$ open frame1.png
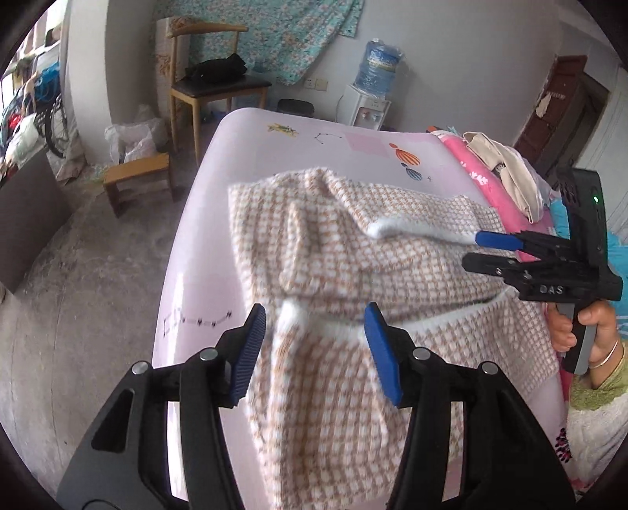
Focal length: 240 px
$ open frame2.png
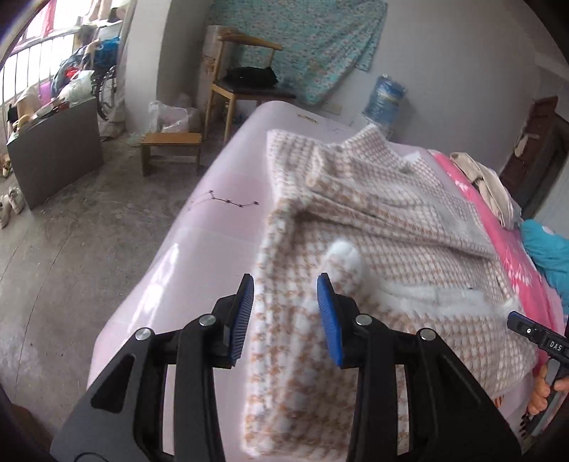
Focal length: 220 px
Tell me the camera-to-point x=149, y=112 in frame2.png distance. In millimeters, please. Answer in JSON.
{"answer_mm": 1072}
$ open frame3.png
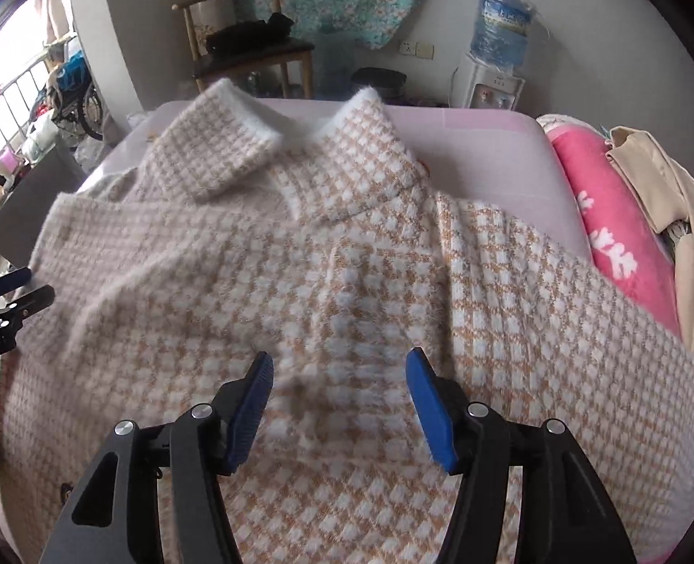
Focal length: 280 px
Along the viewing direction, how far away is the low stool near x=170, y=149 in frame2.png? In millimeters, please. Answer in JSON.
{"answer_mm": 932}
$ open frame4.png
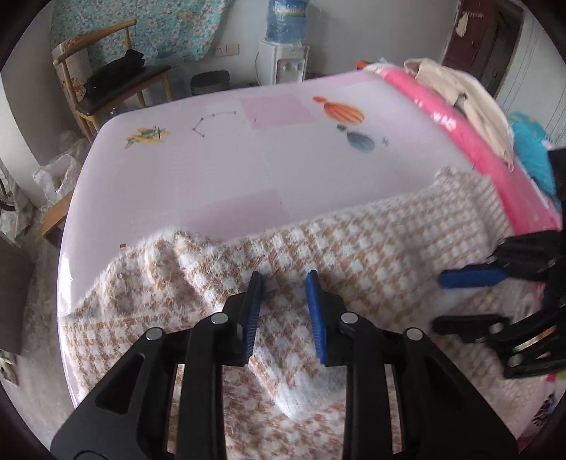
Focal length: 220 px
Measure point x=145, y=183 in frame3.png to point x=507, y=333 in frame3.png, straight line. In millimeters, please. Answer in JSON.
{"answer_mm": 294}
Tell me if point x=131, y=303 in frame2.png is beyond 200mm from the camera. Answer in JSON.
{"answer": false}
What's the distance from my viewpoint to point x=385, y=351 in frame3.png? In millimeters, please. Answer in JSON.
{"answer_mm": 139}
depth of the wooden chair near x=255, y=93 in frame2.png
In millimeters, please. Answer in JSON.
{"answer_mm": 948}
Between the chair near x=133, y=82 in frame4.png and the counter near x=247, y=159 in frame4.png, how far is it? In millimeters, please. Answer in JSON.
{"answer_mm": 791}
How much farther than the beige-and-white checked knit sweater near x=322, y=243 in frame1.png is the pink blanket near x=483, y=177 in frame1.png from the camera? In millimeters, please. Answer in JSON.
{"answer_mm": 258}
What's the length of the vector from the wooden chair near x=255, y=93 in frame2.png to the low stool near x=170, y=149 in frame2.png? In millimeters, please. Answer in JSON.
{"answer_mm": 512}
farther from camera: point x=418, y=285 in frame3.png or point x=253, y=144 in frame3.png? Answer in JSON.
{"answer": "point x=253, y=144 in frame3.png"}
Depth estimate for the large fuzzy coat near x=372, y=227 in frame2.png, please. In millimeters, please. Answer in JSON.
{"answer_mm": 228}
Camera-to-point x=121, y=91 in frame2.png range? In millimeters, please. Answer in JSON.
{"answer_mm": 951}
